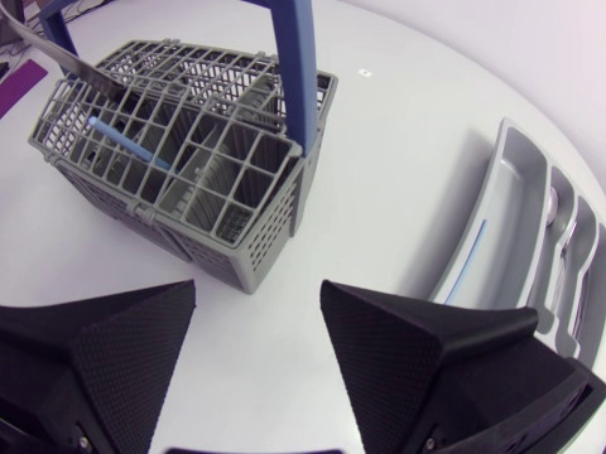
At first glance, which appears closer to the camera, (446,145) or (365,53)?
(446,145)

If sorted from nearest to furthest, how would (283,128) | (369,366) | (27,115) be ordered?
(369,366)
(283,128)
(27,115)

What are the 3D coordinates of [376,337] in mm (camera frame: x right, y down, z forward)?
(21, 31, 74)

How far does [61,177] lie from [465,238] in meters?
0.458

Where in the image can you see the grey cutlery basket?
(184, 164)

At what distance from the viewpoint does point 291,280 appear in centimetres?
24.6

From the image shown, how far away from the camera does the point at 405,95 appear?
36.5cm

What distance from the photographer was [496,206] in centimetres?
29.7

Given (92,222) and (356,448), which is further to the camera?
(92,222)

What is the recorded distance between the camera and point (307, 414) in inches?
7.83

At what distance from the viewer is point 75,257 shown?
0.754 feet

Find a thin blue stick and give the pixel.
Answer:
(470, 254)

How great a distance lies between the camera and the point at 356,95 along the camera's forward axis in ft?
1.160

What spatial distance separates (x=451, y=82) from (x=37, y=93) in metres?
0.792

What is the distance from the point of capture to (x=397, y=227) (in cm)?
27.5

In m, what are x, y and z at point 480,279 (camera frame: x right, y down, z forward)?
(0.188, 0.056, 0.256)

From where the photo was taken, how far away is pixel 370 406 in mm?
76

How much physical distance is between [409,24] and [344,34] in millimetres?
204

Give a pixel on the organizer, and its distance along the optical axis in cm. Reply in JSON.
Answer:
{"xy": [500, 216], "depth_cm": 29.1}

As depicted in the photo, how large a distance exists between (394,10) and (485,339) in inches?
26.88
